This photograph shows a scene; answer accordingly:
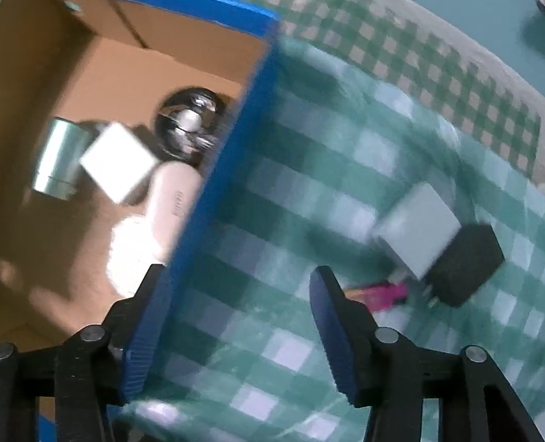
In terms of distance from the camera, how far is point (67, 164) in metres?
0.207

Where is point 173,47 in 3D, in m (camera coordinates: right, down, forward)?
(-0.077, -0.138, 0.220)

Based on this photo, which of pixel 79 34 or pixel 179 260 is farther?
pixel 79 34

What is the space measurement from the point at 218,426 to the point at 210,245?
16.9 cm

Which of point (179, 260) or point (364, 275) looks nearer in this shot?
point (179, 260)

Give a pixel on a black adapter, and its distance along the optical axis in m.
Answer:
[468, 265], 0.213 m

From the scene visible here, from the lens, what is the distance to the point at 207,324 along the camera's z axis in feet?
0.804

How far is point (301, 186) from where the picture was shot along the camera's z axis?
24.9 cm

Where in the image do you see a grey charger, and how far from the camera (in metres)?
(416, 231), 0.224 metres

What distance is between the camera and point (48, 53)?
0.716 ft

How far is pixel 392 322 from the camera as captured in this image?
0.251 metres

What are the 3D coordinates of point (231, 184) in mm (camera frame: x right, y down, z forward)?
(-32, -28, 246)

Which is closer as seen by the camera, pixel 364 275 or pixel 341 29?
pixel 364 275

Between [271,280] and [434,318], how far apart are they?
0.503 feet

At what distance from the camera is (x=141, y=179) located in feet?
0.712

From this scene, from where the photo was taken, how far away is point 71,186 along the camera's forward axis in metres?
0.217

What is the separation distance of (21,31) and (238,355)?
0.334m

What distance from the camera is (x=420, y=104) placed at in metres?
0.251

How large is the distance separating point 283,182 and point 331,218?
0.048 m
